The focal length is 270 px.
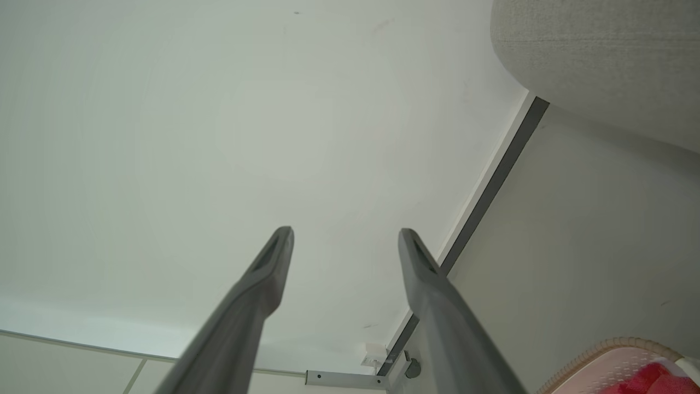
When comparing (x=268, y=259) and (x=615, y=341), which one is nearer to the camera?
(x=268, y=259)

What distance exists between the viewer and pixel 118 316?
913 mm

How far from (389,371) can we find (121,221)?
1.001 meters

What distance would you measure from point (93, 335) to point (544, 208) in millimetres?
1507

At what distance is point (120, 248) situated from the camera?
2.486ft

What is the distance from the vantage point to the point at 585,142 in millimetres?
505

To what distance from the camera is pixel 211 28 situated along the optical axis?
0.497 m

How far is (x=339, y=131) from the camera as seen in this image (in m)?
0.614

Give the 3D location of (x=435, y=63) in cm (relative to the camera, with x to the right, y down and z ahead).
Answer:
(17.8, -32.2, 54.9)

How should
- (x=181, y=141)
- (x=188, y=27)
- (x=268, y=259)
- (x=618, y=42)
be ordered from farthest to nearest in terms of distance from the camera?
1. (x=181, y=141)
2. (x=188, y=27)
3. (x=618, y=42)
4. (x=268, y=259)

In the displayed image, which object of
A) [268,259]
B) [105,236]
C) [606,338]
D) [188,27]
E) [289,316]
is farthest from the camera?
[289,316]

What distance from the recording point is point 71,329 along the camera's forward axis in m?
0.929

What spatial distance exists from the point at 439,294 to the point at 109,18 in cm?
74.0

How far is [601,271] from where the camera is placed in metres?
0.439

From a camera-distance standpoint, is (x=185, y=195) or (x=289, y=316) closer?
(x=185, y=195)

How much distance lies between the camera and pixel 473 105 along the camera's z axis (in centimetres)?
59.8

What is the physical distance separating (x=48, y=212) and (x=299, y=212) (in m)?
0.674

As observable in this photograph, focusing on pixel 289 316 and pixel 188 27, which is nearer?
pixel 188 27

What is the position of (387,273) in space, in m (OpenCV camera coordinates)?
(0.121, 0.178, 0.858)

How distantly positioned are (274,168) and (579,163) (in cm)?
65.3

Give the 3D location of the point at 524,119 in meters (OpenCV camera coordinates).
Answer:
(0.403, -0.229, 0.608)

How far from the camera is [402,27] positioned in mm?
512

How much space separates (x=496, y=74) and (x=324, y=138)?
39.8cm
